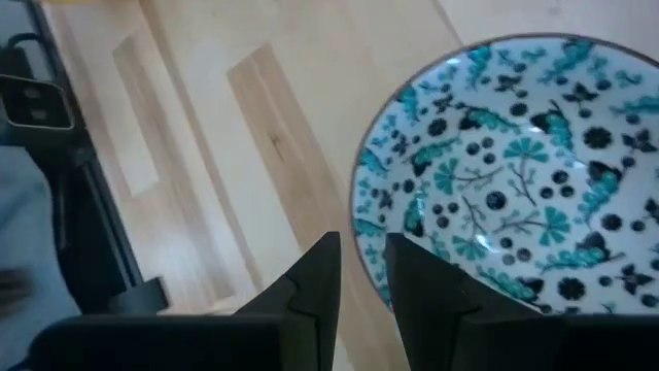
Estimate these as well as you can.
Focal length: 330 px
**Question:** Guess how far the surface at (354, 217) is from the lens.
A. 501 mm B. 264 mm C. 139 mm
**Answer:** C

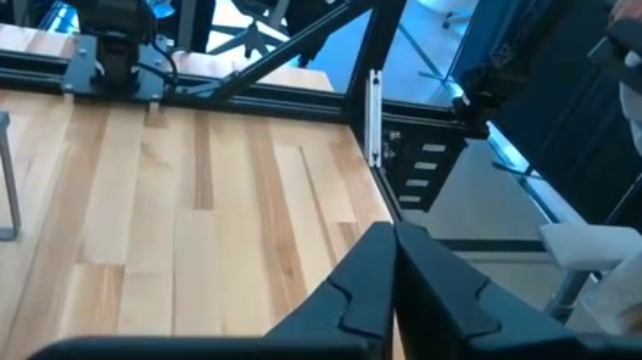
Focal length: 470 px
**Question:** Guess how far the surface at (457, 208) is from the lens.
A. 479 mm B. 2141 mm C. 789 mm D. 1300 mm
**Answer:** B

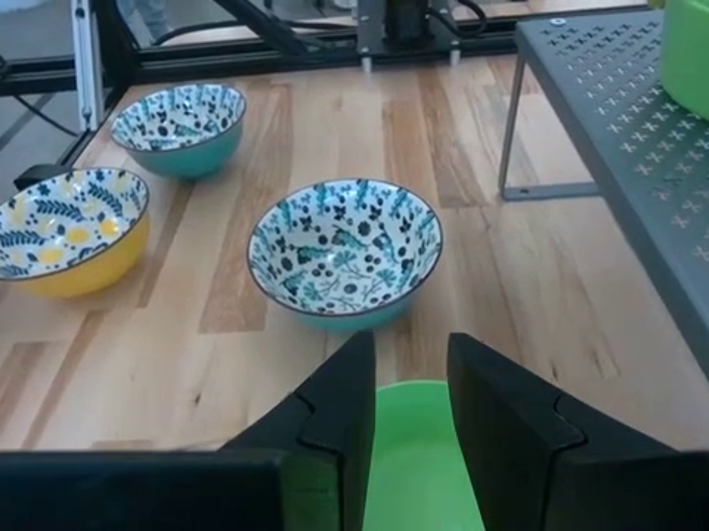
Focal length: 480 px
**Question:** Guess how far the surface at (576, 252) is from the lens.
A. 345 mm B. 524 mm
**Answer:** A

